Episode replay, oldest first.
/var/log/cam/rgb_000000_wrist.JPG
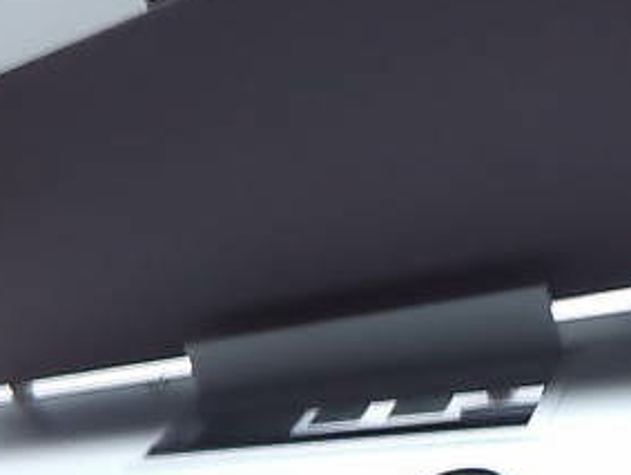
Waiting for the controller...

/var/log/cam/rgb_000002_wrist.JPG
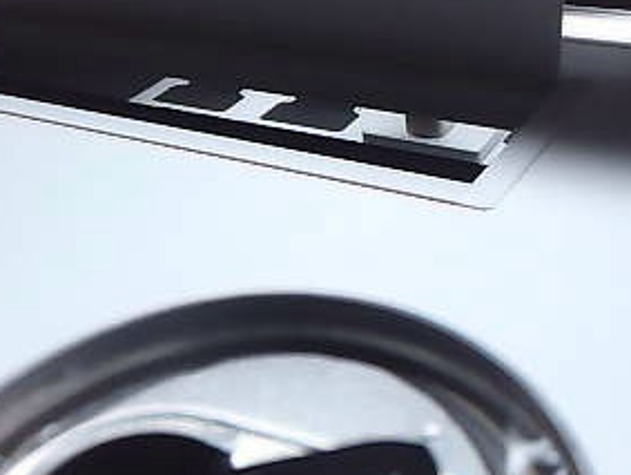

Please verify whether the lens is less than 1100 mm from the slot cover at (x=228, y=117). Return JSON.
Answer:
{"result": true}
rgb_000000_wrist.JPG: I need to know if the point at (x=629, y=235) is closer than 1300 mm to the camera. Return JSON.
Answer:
{"result": true}
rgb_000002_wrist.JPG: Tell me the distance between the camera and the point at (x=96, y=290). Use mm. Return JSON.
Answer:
{"result_mm": 360}
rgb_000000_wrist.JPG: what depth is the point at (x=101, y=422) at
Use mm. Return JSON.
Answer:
{"result_mm": 1006}
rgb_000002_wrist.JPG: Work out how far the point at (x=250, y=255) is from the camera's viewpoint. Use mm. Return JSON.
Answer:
{"result_mm": 365}
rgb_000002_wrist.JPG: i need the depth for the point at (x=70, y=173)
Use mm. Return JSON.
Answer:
{"result_mm": 439}
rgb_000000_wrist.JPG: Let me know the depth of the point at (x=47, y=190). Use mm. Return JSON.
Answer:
{"result_mm": 954}
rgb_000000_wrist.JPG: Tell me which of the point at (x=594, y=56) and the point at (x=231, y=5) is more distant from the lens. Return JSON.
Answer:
{"result": "point at (x=231, y=5)"}
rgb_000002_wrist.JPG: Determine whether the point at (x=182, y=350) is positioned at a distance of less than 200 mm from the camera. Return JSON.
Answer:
{"result": false}
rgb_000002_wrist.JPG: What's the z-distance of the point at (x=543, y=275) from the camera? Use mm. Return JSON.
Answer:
{"result_mm": 329}
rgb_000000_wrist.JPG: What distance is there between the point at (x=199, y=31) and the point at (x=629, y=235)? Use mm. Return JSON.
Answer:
{"result_mm": 356}
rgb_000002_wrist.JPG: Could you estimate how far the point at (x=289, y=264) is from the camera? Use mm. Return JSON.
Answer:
{"result_mm": 357}
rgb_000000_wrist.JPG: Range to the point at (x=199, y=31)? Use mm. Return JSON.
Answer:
{"result_mm": 783}
